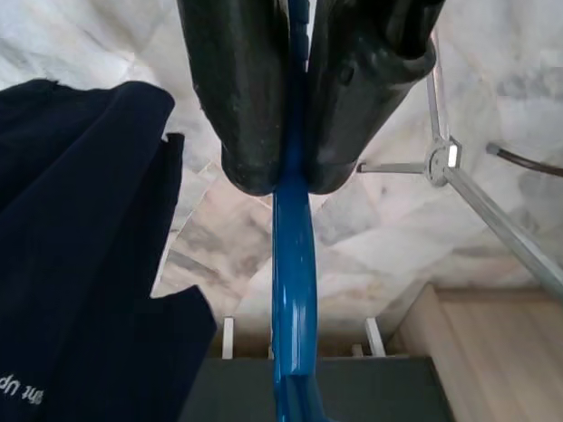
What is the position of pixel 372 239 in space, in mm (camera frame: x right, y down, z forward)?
(291, 91, 1165)

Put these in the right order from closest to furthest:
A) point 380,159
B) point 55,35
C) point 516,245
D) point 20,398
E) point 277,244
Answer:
point 277,244 → point 20,398 → point 516,245 → point 55,35 → point 380,159

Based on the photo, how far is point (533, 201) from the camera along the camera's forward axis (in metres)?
1.07

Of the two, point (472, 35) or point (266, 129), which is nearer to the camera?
point (266, 129)

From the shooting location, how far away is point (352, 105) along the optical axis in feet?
0.20

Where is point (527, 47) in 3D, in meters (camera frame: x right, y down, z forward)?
(0.528, -0.352, 0.783)

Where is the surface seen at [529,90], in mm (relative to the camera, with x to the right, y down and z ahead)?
(574, -280, 842)

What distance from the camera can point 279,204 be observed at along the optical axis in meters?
0.09

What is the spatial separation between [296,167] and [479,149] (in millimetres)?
996

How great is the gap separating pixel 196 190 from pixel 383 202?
531mm

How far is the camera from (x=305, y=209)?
88 mm

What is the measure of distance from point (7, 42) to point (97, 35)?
174 millimetres

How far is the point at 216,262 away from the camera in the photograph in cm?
119.4

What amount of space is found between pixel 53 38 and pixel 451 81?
33.08 inches

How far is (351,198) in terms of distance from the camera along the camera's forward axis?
1.04 m

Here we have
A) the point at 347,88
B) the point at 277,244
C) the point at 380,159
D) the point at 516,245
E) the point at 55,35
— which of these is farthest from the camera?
the point at 380,159

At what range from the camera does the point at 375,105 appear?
0.06m

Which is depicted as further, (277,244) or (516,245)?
(516,245)

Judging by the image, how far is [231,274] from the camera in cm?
124.6

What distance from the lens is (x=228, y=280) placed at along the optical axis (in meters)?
1.26

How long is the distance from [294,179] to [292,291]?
27 mm

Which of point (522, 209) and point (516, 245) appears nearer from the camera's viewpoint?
point (516, 245)

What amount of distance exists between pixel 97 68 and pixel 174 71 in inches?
6.23
